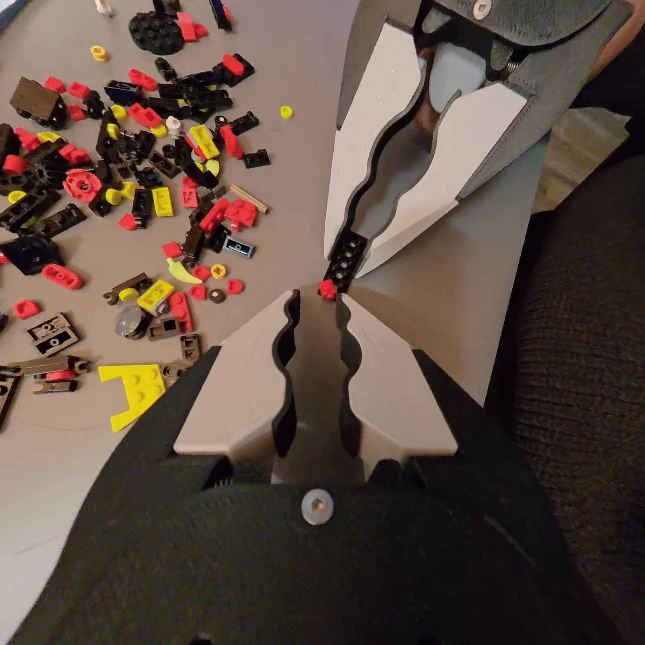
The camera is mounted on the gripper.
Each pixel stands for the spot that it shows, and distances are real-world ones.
The estimated distance from pixel (49, 215) to pixel (156, 148) is 68 mm.
The estimated distance from pixel (271, 383) to pixel (440, 237) is 168 mm.
The estimated distance from pixel (243, 331) to pixel (302, 436) is 70 mm.
Relative to the camera, pixel (156, 148) sits at a depth of 162 mm.
